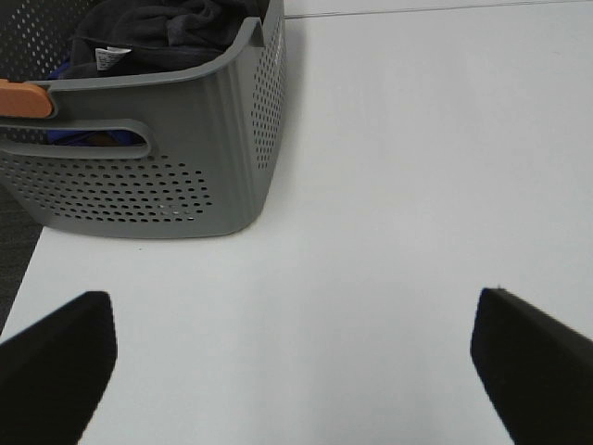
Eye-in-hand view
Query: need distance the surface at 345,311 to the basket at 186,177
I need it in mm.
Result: around 172 mm
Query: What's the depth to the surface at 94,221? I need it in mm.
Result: around 420 mm
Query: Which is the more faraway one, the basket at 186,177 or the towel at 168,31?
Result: the towel
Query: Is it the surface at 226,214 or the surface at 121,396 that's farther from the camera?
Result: the surface at 226,214
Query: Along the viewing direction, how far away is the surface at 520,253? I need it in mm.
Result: around 411 mm
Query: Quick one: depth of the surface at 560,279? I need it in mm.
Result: around 393 mm
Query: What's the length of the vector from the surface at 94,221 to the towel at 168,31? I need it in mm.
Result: around 220 mm
